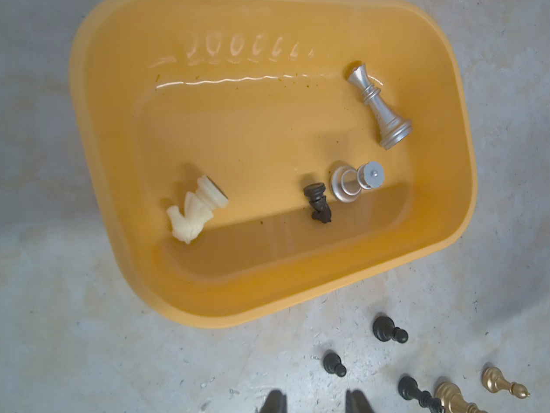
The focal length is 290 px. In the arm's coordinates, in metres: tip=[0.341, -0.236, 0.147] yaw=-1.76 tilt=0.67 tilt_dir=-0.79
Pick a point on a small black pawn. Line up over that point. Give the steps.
Small black pawn: at (334, 368)
Spot straight below the gripper: (232, 314)
Offset right in the image ≈ 0.079 m
Offset up in the image ≈ -0.044 m
Image right, in the arm's axes = (cos(yaw), sin(yaw)) = (cos(-1.76), sin(-1.76)) = (-0.188, -0.982)
Image up, in the arm's axes = (-sin(yaw), cos(yaw)) = (0.982, -0.188)
Move = offset right · image right + offset up · image up = 0.079 · (-0.188, -0.982) + (-0.044) · (0.982, -0.188) = (-0.058, -0.069) m
Target = tip + move = (0.341, -0.236) + (-0.058, -0.069) = (0.283, -0.305) m
Length of the move = √((-0.058)² + (-0.069)²) = 0.090 m
Lined up already (within 0.02 m)? 0.090 ≥ 0.02, so no
